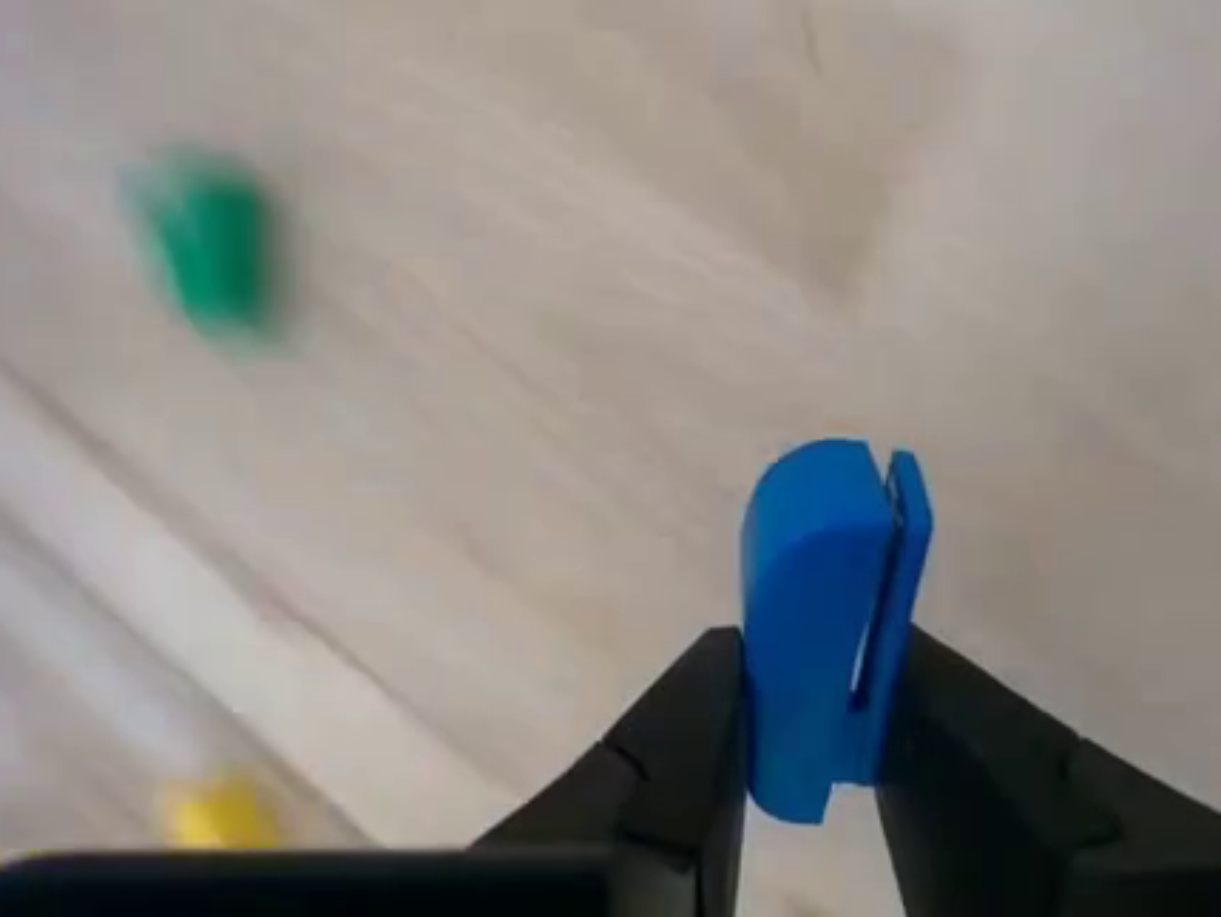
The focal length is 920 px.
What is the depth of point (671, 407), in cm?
18.2
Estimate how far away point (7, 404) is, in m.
0.280
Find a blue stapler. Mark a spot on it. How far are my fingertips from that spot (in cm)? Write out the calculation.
Where the fingertips would meet: pixel (803, 659), depth ~ 10.9 cm
Blue stapler: pixel (827, 626), depth ~ 9.1 cm
Ahead = object depth - fingertip depth = 9.1 - 10.9 = -1.8 cm
Right of the fingertips ~ 0.1 cm
Down from the fingertips ~ -0.6 cm
Straight-line distance = sqrt(ahead**2 + right**2 + down**2) = sqrt((-1.8)**2 + 0.1**2 + (-0.6)**2) = 1.9 cm
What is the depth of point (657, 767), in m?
0.069
